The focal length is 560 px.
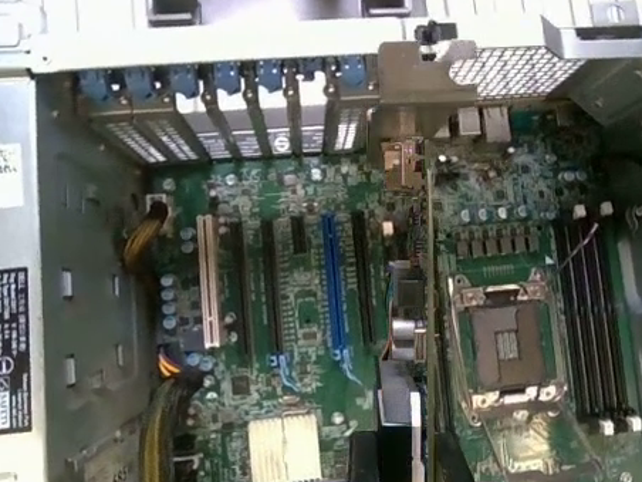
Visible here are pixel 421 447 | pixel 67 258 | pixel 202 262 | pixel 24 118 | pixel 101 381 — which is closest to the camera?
pixel 421 447

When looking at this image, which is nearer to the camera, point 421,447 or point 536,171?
point 421,447

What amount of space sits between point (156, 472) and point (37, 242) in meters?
0.133

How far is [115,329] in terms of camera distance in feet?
1.033

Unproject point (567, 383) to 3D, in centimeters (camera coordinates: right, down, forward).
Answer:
(17.1, 9.9, 37.8)

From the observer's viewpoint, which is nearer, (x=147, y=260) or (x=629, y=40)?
(x=629, y=40)

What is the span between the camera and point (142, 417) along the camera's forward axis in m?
0.349

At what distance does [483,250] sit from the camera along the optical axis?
38.4 centimetres

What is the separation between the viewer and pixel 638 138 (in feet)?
1.156

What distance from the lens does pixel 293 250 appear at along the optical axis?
0.379m

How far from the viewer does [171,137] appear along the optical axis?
1.064 feet

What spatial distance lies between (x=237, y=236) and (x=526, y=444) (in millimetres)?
239

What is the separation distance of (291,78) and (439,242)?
165 mm

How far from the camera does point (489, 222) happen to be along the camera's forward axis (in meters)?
0.388

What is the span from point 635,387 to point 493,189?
0.171 metres

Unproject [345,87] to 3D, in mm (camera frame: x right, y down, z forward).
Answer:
(13, -78, 282)

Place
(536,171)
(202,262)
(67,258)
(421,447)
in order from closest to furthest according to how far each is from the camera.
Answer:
(421,447) < (67,258) < (202,262) < (536,171)

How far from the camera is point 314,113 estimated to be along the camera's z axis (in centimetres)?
30.6

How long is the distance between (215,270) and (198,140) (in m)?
0.087

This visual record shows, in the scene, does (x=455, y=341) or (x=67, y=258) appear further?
(x=455, y=341)

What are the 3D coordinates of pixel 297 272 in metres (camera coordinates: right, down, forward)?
(-0.015, 0.021, 0.382)

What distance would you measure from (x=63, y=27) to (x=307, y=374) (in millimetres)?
307

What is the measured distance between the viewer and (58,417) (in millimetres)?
239
